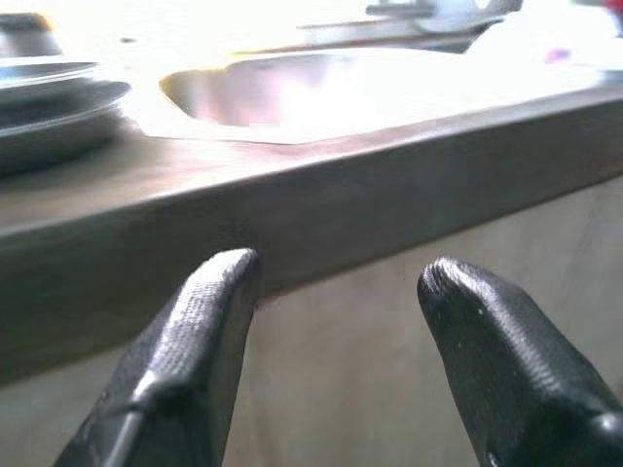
distance camera to point (x=516, y=203): 28cm.
distance camera to point (x=447, y=279): 9cm.
dist point (x=185, y=237) to point (x=516, y=203): 23cm.
point (x=494, y=52) depth value: 53cm.
lens-to-point (x=353, y=370) distance: 32cm.
